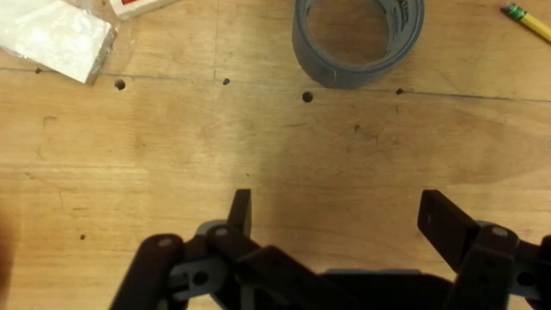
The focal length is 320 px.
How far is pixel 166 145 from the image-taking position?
0.27m

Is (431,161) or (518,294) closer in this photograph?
(518,294)

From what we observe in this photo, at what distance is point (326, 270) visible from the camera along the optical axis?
0.27 meters

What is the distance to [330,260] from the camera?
26.7cm

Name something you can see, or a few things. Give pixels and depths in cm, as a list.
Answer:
- grey tape roll [339,75]: 24.0 cm

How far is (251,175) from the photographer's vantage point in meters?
0.27

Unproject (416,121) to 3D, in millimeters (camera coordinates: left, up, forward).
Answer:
(-118, 30, 266)

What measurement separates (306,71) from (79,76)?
181 millimetres

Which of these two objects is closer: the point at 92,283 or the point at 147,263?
the point at 147,263

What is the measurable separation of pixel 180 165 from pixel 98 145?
0.234 ft

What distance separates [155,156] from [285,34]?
5.94 inches

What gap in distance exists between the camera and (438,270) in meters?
0.27

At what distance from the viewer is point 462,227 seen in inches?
4.96

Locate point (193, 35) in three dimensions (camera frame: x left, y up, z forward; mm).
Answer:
(70, 102, 267)

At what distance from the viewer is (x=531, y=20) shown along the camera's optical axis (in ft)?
0.85

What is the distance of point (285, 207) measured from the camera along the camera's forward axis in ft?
0.88

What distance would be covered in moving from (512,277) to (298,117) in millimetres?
197
